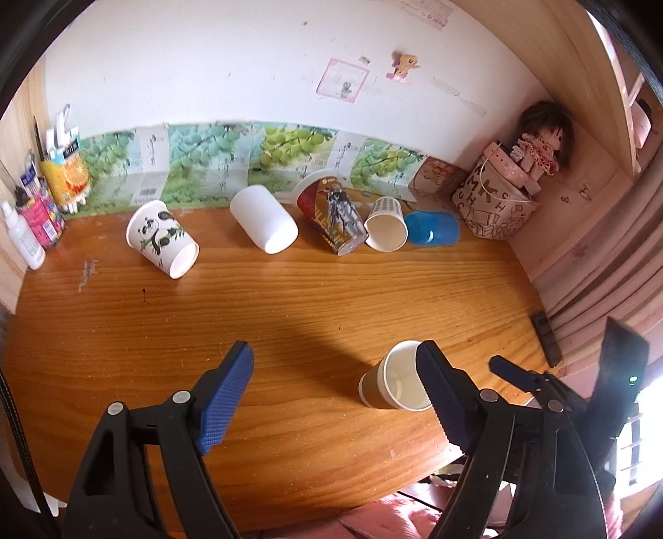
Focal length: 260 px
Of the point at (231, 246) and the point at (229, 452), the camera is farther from the point at (231, 246).
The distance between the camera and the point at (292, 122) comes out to 382 millimetres.
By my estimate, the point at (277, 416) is 239 millimetres from the camera.
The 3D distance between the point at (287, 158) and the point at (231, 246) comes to 220 millimetres.
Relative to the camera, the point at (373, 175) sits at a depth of 529 millimetres.
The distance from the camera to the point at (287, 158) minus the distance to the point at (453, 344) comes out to 81 millimetres.
